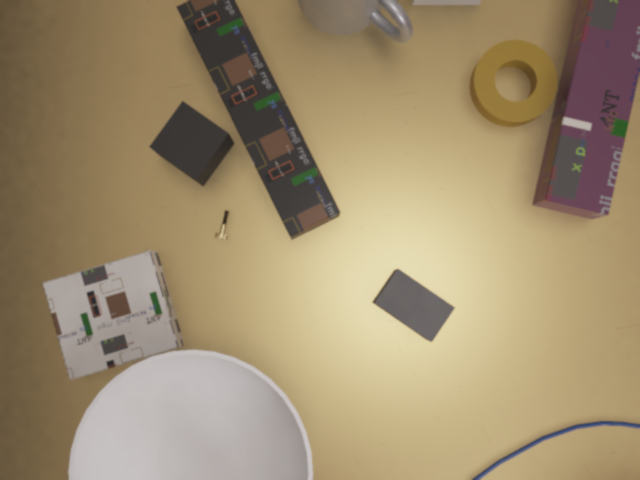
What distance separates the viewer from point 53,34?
655 millimetres

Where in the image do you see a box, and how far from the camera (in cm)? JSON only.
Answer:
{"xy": [113, 314], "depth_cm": 61.2}

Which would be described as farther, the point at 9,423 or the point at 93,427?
the point at 9,423

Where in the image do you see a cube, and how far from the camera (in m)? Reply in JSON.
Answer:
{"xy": [192, 143], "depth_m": 0.608}

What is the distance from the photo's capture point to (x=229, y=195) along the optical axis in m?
0.648

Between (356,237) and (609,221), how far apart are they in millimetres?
196

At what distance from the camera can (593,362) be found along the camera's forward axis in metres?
0.640

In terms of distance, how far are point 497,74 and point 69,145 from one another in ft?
1.110

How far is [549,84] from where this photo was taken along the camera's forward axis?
63.4 cm

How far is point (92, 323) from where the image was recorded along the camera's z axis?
24.10 inches

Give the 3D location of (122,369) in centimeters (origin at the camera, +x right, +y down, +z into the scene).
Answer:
(-15.1, 9.9, 63.9)

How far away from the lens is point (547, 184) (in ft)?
2.011

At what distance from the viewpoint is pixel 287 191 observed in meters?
0.608

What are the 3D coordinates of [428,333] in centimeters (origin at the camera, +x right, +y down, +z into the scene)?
(7.9, 6.8, 60.7)

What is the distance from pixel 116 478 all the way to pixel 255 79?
12.23 inches

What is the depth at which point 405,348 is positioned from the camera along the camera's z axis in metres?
0.641

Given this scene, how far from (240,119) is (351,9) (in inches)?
4.42

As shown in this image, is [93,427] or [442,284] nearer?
[93,427]
